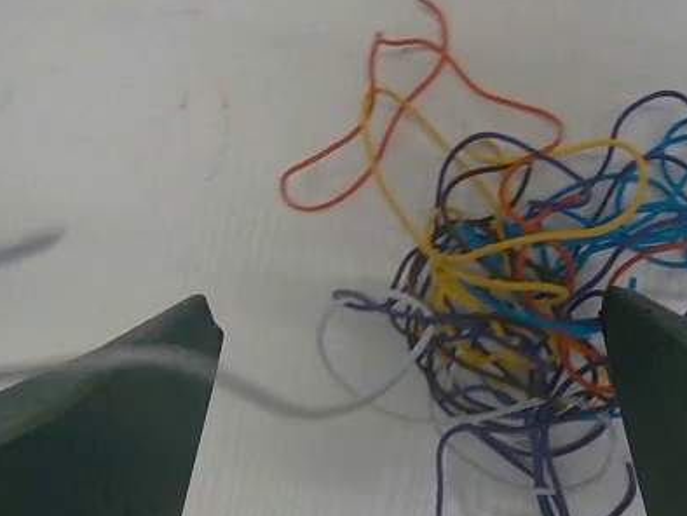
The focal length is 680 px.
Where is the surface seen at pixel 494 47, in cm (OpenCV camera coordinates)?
(5.2, -7.3, 22.9)

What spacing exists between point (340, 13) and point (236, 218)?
0.084m

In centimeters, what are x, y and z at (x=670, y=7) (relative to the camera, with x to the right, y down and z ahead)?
(10.9, -8.4, 21.4)

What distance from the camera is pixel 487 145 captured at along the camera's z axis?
0.229 metres

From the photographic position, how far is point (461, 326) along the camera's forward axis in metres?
0.224

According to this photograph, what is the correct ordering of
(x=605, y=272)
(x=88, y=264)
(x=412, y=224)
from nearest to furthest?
1. (x=605, y=272)
2. (x=412, y=224)
3. (x=88, y=264)

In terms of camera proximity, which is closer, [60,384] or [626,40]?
[60,384]

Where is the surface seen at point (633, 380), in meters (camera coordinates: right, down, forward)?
(0.056, 0.024, 0.127)

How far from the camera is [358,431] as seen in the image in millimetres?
238

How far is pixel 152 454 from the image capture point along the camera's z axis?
4.61 inches

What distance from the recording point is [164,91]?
0.858 feet

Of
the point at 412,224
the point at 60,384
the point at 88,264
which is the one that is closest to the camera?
the point at 60,384

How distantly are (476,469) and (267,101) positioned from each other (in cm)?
14.9

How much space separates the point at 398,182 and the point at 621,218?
0.250ft

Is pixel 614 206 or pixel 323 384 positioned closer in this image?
pixel 614 206

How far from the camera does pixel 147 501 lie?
0.380ft

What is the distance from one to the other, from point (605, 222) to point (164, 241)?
0.158 m

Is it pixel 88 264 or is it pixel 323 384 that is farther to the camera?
pixel 88 264

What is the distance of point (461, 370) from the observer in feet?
0.750

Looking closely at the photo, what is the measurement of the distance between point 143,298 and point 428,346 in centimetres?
10.7

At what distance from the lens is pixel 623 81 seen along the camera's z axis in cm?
21.7

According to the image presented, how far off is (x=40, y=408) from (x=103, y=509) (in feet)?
0.063

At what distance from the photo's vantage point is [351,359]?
0.240 metres
